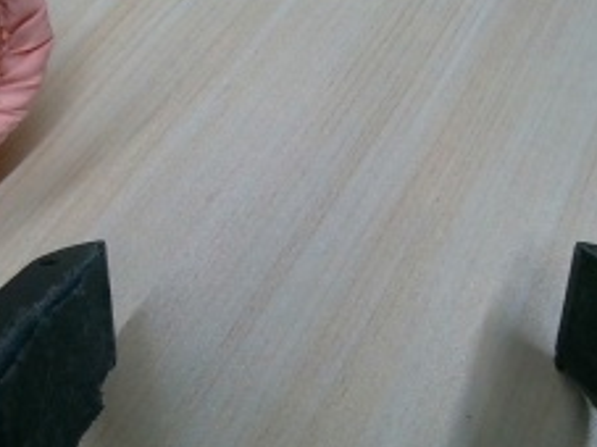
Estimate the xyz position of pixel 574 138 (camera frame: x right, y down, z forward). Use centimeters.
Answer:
(6.2, -1.9, 13.0)

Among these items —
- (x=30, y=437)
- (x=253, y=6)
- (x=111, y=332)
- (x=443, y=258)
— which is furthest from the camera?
(x=253, y=6)

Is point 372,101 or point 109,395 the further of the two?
point 372,101

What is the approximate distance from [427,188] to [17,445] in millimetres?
90

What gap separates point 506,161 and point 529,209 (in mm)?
12

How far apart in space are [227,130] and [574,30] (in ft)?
0.30

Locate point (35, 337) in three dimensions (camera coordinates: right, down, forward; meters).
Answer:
(-0.031, 0.013, 0.065)

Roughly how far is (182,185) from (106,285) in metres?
0.04

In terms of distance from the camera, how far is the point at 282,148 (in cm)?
12.6

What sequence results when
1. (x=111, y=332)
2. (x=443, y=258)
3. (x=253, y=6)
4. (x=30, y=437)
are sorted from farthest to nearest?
(x=253, y=6), (x=443, y=258), (x=111, y=332), (x=30, y=437)

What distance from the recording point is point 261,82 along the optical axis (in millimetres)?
136

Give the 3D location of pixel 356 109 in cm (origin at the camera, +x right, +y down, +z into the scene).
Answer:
(1.3, -2.6, 13.3)

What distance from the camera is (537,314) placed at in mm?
109

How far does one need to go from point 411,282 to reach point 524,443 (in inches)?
1.35

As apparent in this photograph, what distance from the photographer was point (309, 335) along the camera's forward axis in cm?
10.6

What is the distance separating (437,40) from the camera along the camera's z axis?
0.14 m

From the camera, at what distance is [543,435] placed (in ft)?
0.32

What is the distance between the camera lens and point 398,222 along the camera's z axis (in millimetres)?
118

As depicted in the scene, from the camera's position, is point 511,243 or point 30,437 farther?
point 511,243

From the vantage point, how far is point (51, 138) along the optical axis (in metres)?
0.13

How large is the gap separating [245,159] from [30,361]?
7.0 centimetres

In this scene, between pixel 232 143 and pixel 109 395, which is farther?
pixel 232 143

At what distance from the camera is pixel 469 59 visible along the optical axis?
0.463 feet
